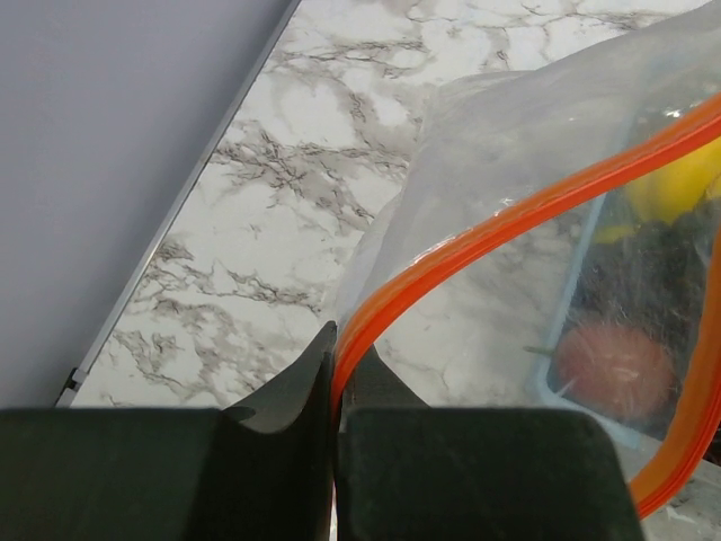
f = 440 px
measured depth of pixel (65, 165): 14 inches
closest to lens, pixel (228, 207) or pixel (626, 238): pixel (626, 238)
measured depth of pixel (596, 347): 11 inches
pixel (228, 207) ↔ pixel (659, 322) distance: 15 inches
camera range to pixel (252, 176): 18 inches
